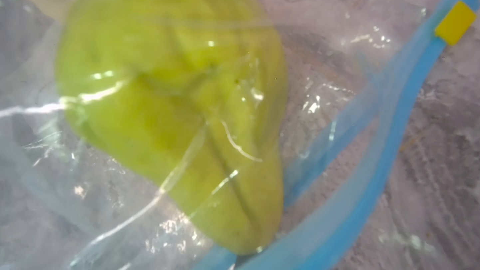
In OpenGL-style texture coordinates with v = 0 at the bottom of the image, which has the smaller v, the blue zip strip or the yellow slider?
the blue zip strip
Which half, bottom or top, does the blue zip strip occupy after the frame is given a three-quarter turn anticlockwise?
bottom
